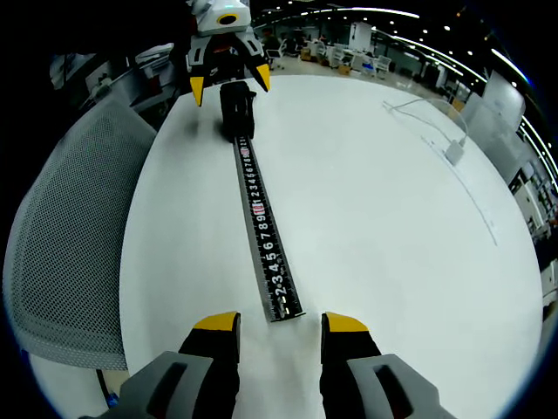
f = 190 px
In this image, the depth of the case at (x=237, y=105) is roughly 22.3 cm.
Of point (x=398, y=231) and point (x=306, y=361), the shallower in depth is point (x=306, y=361).
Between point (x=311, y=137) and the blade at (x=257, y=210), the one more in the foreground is the blade at (x=257, y=210).
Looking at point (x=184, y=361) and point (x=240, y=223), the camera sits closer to point (x=184, y=361).
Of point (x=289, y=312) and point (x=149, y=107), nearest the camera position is point (x=289, y=312).
